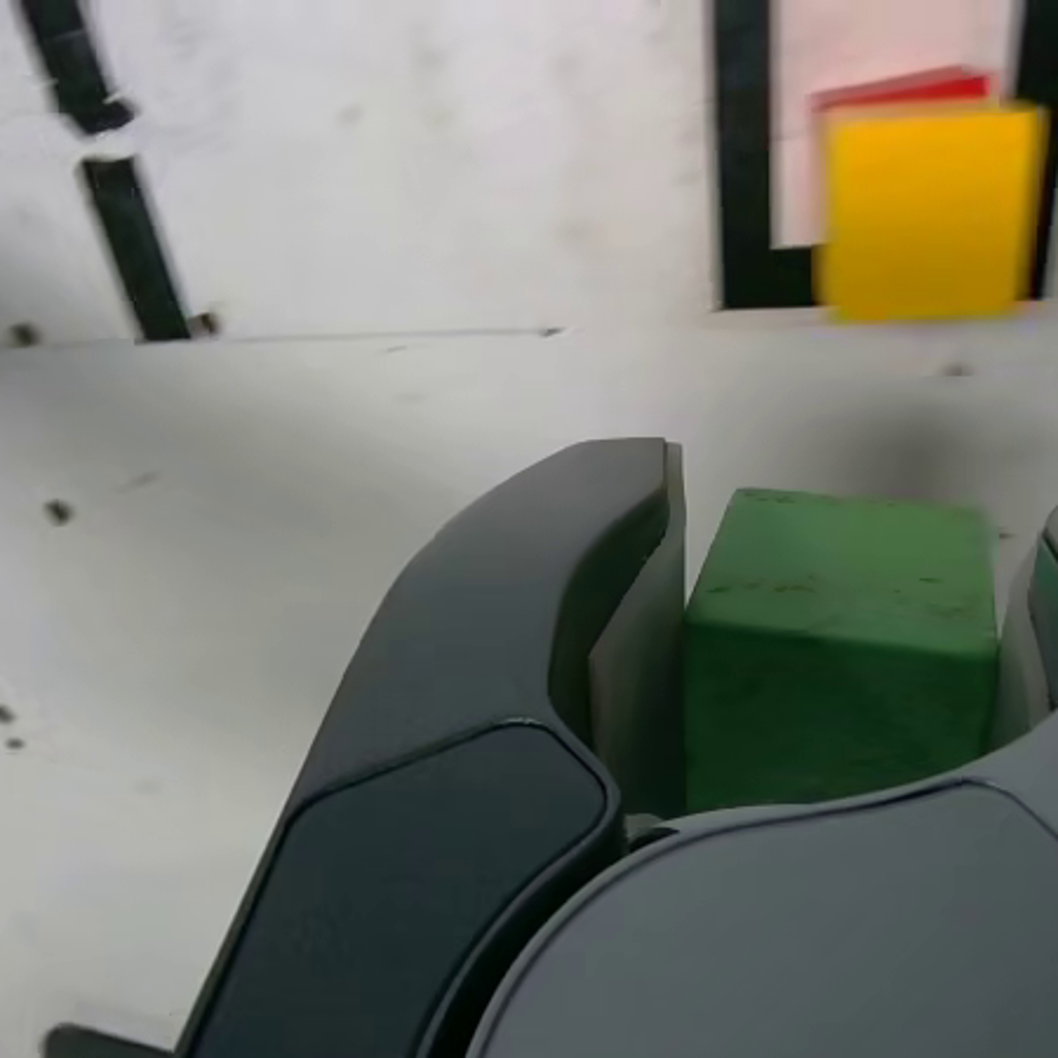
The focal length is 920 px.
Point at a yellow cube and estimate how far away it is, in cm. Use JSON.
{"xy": [934, 189], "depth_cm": 18.9}
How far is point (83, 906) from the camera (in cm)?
44.7
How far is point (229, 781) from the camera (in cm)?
39.4
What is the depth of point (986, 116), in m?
0.181
